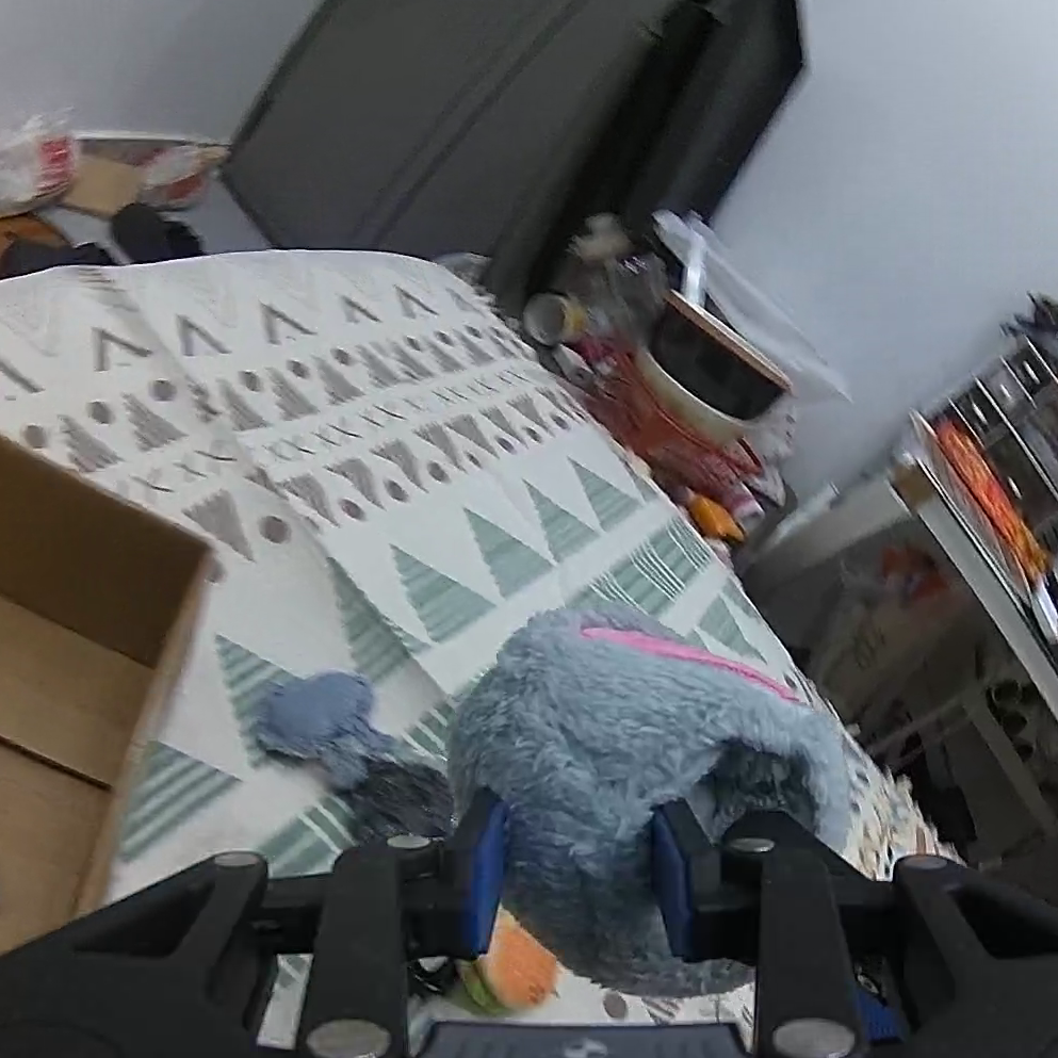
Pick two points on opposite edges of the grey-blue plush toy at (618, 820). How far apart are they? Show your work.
Actual size ~ 6.3 cm
Edges: (535, 936), (732, 663)
Apparent size = sqrt((732 - 535)**2 + (936 - 663)**2) = 337 px
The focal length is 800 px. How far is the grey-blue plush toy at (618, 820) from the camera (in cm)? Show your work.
Depth = focal length * actual size / apparent size = 800 * 6.3 / 337 = 15.0 cm
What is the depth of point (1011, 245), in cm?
88.1
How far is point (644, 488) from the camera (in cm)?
73.6
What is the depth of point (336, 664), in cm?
40.2
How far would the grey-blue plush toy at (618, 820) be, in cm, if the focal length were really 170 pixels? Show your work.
Depth = focal length * actual size / apparent size = 170 * 6.3 / 337 = 3.2 cm
